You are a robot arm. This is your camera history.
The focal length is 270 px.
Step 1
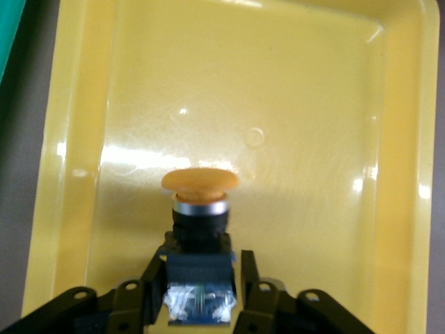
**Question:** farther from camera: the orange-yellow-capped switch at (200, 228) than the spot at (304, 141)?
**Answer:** no

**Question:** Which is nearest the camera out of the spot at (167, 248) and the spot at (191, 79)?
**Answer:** the spot at (167, 248)

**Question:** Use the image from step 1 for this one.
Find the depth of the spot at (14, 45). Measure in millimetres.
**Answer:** around 158 mm

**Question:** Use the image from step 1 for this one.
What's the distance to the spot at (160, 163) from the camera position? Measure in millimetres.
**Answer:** around 189 mm

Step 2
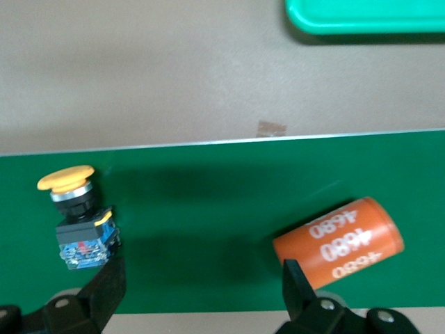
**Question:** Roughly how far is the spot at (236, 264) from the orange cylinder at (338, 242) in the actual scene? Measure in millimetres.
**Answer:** around 86 mm

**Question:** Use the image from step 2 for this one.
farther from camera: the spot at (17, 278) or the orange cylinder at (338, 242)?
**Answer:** the spot at (17, 278)

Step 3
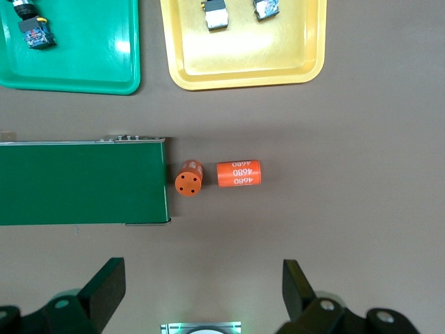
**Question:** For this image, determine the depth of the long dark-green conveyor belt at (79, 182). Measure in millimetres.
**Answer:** around 466 mm

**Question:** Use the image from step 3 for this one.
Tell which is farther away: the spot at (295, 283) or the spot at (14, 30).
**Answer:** the spot at (14, 30)

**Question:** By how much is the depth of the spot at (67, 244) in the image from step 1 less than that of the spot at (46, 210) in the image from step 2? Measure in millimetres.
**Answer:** 67 mm

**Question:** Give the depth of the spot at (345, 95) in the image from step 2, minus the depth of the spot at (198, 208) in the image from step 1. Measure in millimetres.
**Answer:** 132 mm

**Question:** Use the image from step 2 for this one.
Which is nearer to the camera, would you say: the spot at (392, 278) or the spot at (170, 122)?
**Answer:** the spot at (392, 278)

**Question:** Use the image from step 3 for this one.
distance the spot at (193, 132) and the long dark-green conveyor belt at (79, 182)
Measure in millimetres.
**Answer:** around 218 mm

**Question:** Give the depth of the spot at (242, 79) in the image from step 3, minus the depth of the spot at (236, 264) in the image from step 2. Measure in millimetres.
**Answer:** 240 mm

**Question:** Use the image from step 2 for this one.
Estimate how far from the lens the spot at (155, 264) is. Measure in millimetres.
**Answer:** around 232 mm

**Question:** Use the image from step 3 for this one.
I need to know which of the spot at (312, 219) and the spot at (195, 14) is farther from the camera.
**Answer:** the spot at (312, 219)

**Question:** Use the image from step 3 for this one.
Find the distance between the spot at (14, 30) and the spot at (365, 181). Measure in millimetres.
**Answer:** around 705 mm

